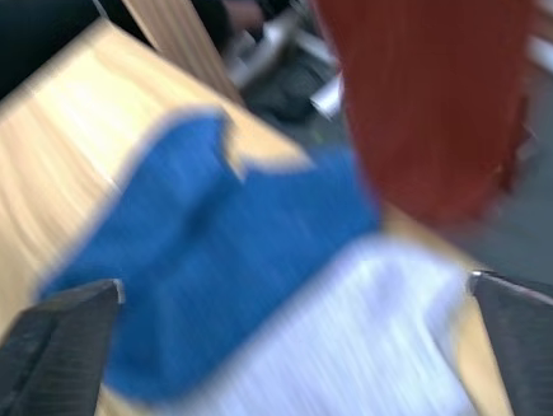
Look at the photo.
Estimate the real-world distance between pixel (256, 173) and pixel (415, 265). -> roughly 11.1 cm
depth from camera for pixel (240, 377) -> About 22.2 cm.
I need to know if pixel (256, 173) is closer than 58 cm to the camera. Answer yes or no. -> Yes
